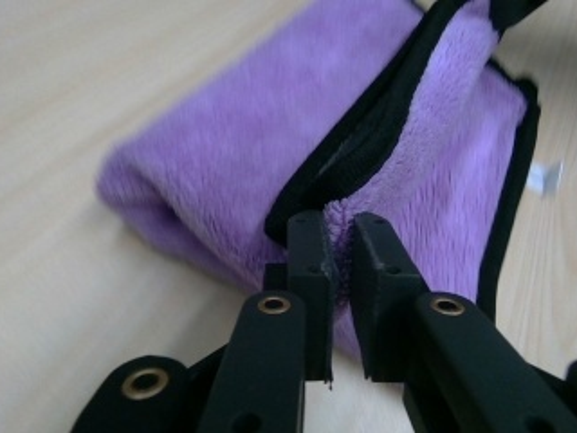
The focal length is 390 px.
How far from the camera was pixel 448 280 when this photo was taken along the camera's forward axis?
160mm

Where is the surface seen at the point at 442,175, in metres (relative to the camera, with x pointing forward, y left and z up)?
(0.190, -0.076, 0.020)

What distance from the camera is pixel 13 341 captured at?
13.1 centimetres

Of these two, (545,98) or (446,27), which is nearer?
(446,27)

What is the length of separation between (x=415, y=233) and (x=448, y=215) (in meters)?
0.022

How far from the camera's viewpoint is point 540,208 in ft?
0.667

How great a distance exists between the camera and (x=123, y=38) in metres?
0.218

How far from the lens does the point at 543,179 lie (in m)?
0.215

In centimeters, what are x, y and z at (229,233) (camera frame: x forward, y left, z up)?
(12.7, 1.9, -0.6)

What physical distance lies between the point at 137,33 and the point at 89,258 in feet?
0.458

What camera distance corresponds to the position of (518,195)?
202 millimetres

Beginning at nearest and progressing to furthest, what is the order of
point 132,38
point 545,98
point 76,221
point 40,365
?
point 40,365
point 76,221
point 132,38
point 545,98

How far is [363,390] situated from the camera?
0.462 ft

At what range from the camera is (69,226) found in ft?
0.509

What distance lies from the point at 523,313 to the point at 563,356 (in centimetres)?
2.2

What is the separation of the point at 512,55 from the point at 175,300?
11.30 inches

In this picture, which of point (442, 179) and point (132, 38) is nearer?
point (442, 179)
